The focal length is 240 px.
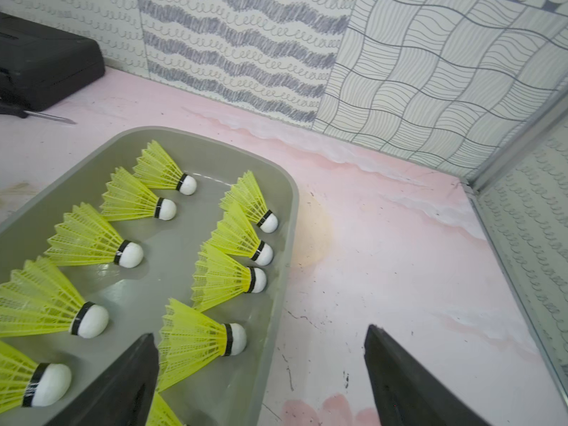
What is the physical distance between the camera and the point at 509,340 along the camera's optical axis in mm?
332

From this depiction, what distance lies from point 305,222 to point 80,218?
0.278 metres

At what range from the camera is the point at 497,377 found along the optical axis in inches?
11.69

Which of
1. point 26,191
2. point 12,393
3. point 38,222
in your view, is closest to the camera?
point 12,393

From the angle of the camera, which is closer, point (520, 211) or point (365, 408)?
point (365, 408)

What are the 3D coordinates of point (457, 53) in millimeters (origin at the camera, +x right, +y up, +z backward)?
(300, 260, -444)

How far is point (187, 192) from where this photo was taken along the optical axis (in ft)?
1.064

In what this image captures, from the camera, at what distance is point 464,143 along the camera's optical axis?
0.550 meters

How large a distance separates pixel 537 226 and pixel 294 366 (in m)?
0.492

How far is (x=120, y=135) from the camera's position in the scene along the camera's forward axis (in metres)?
0.292

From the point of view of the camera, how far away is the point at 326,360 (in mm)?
256

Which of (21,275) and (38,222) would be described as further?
(38,222)

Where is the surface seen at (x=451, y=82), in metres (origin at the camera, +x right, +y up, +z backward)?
(0.310, 0.227, -0.476)

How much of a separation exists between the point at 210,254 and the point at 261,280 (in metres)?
0.066

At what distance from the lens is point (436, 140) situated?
21.78 inches

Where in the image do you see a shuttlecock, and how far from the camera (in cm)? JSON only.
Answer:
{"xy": [198, 339], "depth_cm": 19.3}

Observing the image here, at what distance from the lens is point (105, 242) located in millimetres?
231

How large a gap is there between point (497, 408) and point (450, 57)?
1.589 feet
